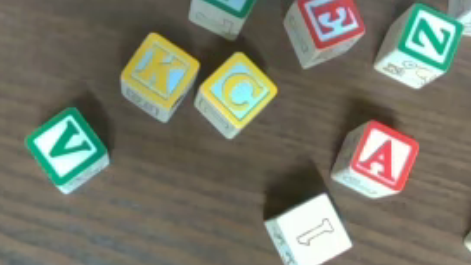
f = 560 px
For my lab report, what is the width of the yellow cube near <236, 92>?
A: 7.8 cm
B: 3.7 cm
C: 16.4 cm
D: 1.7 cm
B: 3.7 cm
